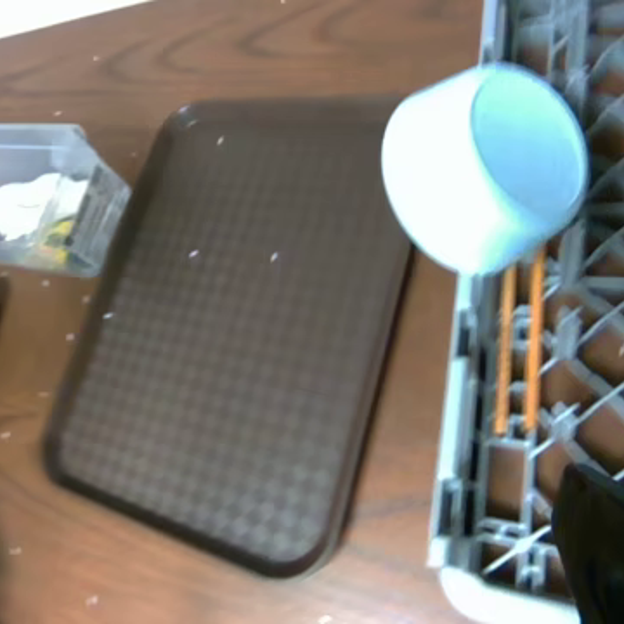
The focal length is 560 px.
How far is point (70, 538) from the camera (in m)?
0.494
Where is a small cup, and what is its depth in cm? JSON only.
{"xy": [484, 144], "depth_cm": 28.1}
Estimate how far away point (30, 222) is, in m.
0.594
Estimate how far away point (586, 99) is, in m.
0.415
